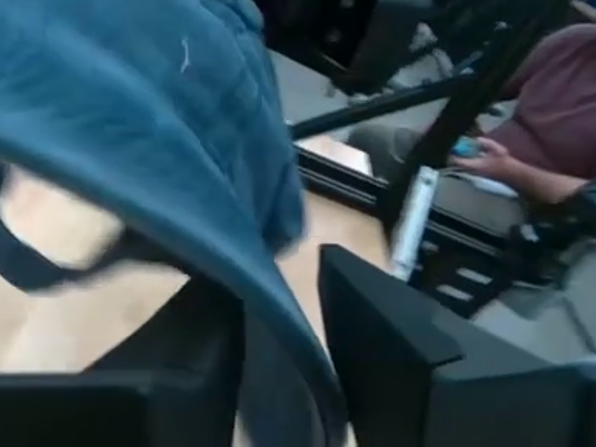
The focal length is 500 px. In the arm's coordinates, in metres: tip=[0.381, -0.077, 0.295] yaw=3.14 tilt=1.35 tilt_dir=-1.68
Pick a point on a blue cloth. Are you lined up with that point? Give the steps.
Blue cloth: pixel (79, 62)
Where the gripper would land, going straight down: below the image
Error right in the image ≈ -0.051 m
Error up in the image ≈ 0.003 m
Image right, in the arm's axes = (cos(yaw), sin(yaw)) = (cos(3.14), sin(3.14)) = (-1.000, 0.002)
Image up, in the arm's axes = (-sin(yaw), cos(yaw)) = (-0.002, -1.000)
Move = error right × image right + error up × image up = -0.051 × (-1.000, 0.002) + 0.003 × (-0.002, -1.000) = (0.051, -0.003) m
New position = tip + move = (0.381, -0.077) + (0.051, -0.003) = (0.432, -0.080) m
Length of the move = √(0.051² + (-0.003)²) = 0.051 m
Lined up (within 0.02 m)? 0.051 ≥ 0.02, so no
